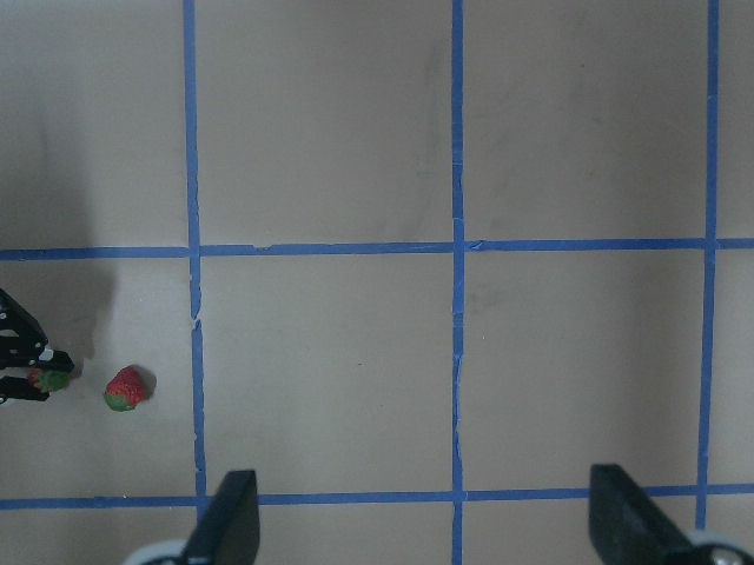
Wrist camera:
the small red green-capped strawberry @ (x=126, y=391) lateral offset from jaws (centimetres; count right as positive): -24
the small red green-capped strawberry @ (x=126, y=391) approach depth from the fingertips (centimetres): 32
